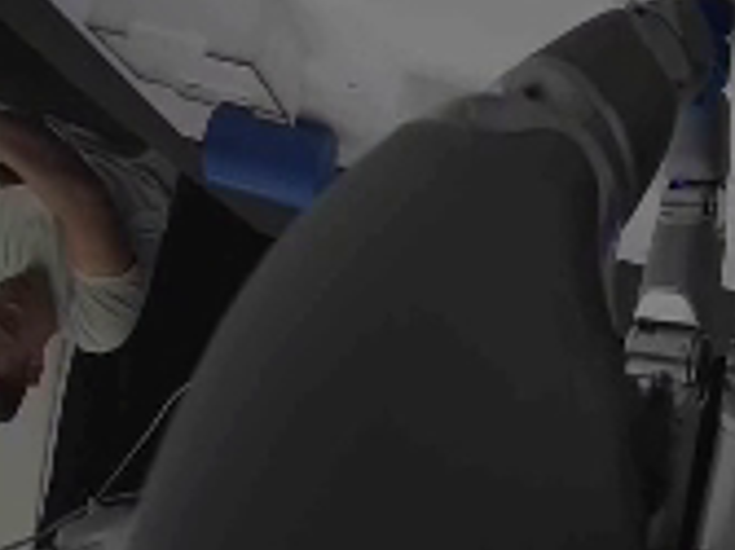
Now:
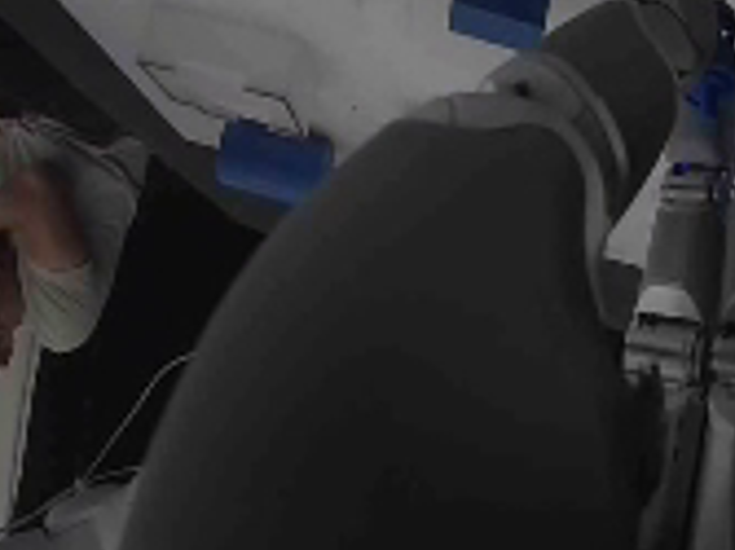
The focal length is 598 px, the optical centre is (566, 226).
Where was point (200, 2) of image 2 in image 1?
out of view
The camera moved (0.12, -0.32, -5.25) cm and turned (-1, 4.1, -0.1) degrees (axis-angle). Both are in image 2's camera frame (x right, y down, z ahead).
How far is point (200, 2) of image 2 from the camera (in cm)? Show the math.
Same point in image 1: out of view, so can't triangulate
Depth by eye ≈ 18.7 cm
